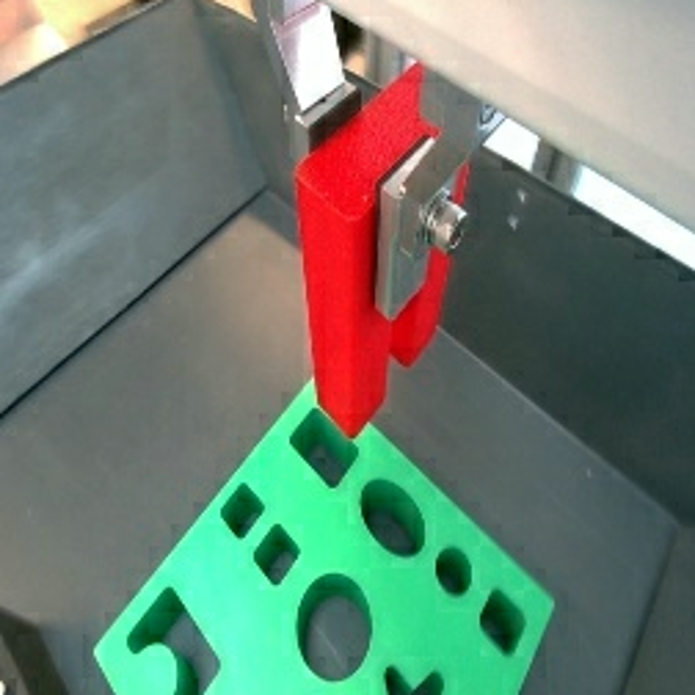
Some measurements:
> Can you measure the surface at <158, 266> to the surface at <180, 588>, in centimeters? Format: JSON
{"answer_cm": 30.9}
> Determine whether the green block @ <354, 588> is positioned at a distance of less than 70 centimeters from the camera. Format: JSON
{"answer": true}
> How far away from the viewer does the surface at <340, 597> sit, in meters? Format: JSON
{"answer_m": 0.352}
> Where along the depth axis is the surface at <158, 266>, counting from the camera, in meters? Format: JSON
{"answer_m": 0.516}
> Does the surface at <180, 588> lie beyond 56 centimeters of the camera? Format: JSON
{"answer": false}
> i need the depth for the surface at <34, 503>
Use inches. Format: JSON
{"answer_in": 15.5}
